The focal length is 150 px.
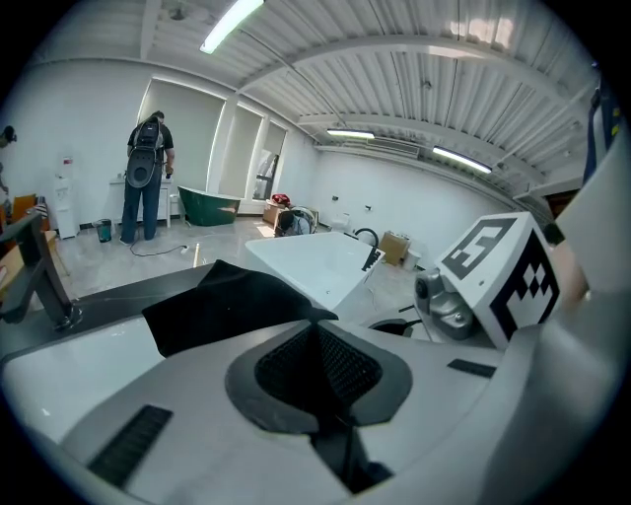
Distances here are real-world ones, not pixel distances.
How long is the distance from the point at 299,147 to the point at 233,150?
208.6cm

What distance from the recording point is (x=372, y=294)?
6.467 ft

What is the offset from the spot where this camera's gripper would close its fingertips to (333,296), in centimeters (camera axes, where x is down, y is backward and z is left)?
(17.5, -59.8, -8.7)

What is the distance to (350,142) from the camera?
3780 mm

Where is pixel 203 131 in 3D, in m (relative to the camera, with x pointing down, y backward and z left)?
(-2.375, -2.087, 2.216)

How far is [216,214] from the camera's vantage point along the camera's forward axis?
8.398 ft

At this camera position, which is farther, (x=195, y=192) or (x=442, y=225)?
(x=442, y=225)

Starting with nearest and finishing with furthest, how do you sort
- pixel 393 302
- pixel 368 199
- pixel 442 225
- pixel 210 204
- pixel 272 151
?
pixel 393 302 < pixel 210 204 < pixel 442 225 < pixel 272 151 < pixel 368 199

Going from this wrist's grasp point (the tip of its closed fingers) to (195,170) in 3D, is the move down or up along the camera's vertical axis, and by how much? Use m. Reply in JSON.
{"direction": "up", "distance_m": 1.698}

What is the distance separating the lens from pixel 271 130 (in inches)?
128.49

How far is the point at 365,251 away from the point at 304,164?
4.01 metres

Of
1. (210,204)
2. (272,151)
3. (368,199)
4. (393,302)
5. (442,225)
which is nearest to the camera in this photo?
(393,302)

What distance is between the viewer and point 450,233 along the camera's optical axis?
3086mm

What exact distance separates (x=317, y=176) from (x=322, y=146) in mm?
1014

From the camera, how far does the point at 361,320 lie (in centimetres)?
143.3

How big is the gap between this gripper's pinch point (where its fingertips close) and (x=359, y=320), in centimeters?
154.7

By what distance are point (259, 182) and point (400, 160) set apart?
3835 mm

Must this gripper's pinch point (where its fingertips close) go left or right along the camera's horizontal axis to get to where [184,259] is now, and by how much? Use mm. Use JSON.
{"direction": "left", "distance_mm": 1532}

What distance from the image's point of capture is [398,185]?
11.871 ft

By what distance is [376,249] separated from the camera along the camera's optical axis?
1.08 m

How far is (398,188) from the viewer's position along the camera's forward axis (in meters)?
3.63

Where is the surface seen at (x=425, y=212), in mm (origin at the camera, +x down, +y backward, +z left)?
(-998, -3369, -2958)

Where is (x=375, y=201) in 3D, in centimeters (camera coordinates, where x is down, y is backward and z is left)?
(-141.8, -407.3, -178.3)

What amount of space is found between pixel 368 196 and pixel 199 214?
4245 millimetres

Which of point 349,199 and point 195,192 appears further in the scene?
point 349,199

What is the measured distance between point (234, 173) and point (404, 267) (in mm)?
4850

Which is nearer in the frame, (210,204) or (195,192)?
(195,192)
